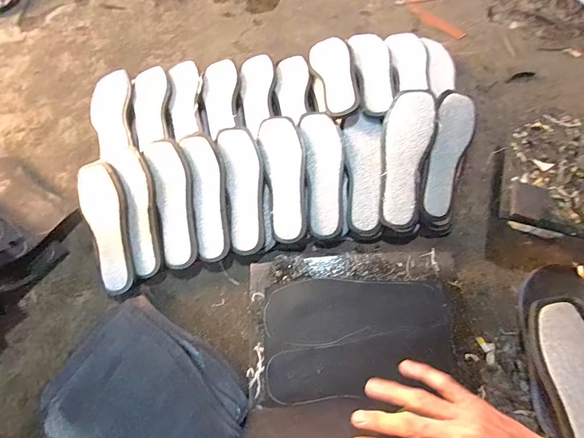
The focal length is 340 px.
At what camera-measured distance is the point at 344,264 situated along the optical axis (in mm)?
553

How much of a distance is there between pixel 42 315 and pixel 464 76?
0.955m

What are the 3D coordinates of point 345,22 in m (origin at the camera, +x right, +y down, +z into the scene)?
(0.127, -0.463, 0.795)

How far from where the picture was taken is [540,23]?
0.757m

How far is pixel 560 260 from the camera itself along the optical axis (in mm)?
598

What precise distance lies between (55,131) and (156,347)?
0.517 meters

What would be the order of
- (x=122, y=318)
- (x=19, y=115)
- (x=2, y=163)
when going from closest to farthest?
(x=122, y=318)
(x=2, y=163)
(x=19, y=115)

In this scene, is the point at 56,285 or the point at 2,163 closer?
the point at 56,285

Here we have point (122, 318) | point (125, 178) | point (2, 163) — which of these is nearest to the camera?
point (122, 318)

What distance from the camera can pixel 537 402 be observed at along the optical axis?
51.6cm

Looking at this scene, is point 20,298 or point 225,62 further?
point 225,62

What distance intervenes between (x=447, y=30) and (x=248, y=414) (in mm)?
872

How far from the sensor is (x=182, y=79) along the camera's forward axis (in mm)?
697

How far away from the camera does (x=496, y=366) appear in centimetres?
54.0

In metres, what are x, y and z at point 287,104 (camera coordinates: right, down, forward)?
(-0.009, -0.229, 0.674)

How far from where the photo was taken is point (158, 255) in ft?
1.894

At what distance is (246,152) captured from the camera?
0.608 metres

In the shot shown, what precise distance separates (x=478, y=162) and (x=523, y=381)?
0.383 m

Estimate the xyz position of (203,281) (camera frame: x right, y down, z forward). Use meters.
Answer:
(-0.157, 0.111, 0.597)

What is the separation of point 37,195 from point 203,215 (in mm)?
323

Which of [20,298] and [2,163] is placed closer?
[20,298]

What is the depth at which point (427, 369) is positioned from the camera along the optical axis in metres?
0.345

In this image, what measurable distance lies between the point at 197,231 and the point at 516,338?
0.558m
